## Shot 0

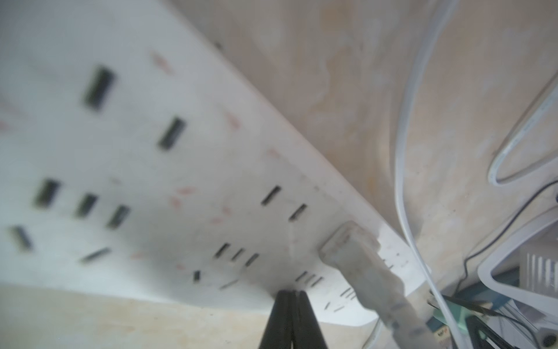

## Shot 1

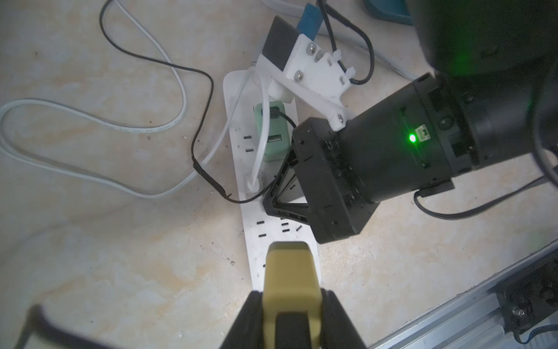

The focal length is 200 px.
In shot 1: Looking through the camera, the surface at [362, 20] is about 25.5 centimeters away.
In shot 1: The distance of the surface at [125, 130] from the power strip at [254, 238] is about 17.0 centimeters.
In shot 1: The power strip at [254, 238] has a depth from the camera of 21.1 centimeters.
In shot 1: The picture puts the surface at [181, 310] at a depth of 20.5 centimeters.
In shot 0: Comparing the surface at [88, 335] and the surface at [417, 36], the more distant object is the surface at [88, 335].
